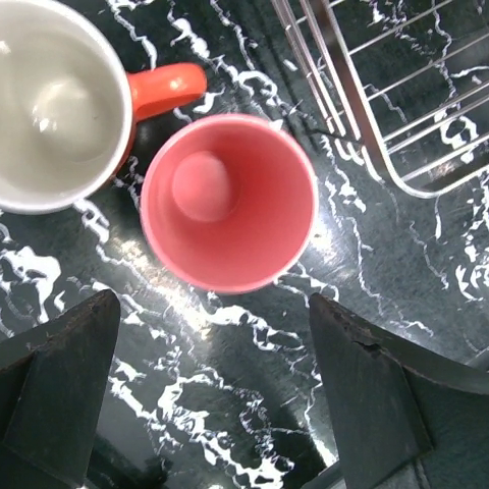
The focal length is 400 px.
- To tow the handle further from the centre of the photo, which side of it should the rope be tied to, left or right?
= left
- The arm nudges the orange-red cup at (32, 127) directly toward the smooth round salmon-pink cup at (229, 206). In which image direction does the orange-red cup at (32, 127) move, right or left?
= right
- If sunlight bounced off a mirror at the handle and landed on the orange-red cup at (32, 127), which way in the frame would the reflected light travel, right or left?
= left
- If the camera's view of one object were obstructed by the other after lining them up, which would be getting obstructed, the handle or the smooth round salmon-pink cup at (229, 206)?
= the smooth round salmon-pink cup
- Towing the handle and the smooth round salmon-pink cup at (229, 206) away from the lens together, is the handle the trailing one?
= yes
